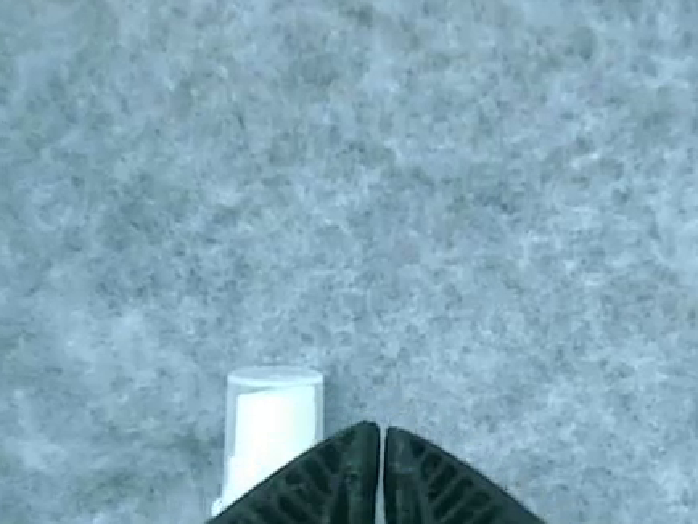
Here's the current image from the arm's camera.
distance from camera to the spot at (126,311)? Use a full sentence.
Seen from the camera, the spot at (126,311) lies at a depth of 0.146 m.
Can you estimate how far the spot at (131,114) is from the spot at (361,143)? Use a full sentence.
The actual distance between the spot at (361,143) and the spot at (131,114) is close to 0.043 m.
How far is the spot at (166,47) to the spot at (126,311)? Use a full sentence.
The estimated distance from the spot at (126,311) to the spot at (166,47) is 0.050 m.
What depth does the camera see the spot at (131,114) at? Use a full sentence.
The depth of the spot at (131,114) is 0.142 m.
